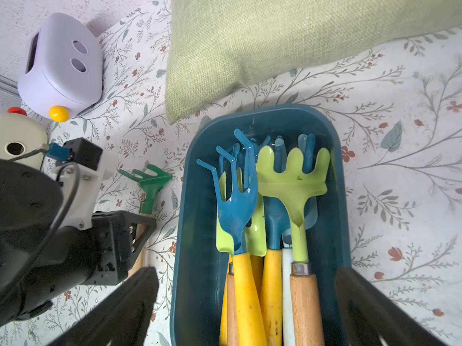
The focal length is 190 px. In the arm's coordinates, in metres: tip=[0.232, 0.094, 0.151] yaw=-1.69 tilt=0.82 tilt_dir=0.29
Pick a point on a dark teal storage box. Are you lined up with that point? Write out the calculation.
Dark teal storage box: at (201, 264)
Spot straight below the gripper: (289, 254)
Gap right in the image: about -0.105 m
Gap up in the image: about -0.016 m
Image right, in the arm's axes = (cos(yaw), sin(yaw)) = (cos(-1.69), sin(-1.69)) = (-0.119, -0.993)
Image up, in the arm's axes = (-sin(yaw), cos(yaw)) = (0.993, -0.119)
Move = gap right * image right + gap up * image up = -0.105 * (-0.119, -0.993) + (-0.016) * (0.993, -0.119) = (-0.003, 0.106) m
New position = tip + move = (0.232, 0.094) + (-0.003, 0.106) = (0.229, 0.200) m
Distance to move = sqrt((-0.003)^2 + 0.106^2) = 0.106 m
Lined up (within 0.02 m)? 0.106 >= 0.02, so no
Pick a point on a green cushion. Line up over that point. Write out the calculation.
Green cushion: at (241, 41)
Spot straight below the gripper: (289, 254)
Gap right in the image: about -0.023 m
Gap up in the image: about 0.185 m
Image right, in the arm's axes = (cos(yaw), sin(yaw)) = (cos(-1.69), sin(-1.69)) = (-0.119, -0.993)
Image up, in the arm's axes = (-sin(yaw), cos(yaw)) = (0.993, -0.119)
Move = gap right * image right + gap up * image up = -0.023 * (-0.119, -0.993) + 0.185 * (0.993, -0.119) = (0.186, 0.001) m
New position = tip + move = (0.232, 0.094) + (0.186, 0.001) = (0.418, 0.095) m
Distance to move = sqrt(0.186^2 + 0.001^2) = 0.186 m
Already lined up (within 0.02 m)? 0.186 >= 0.02, so no
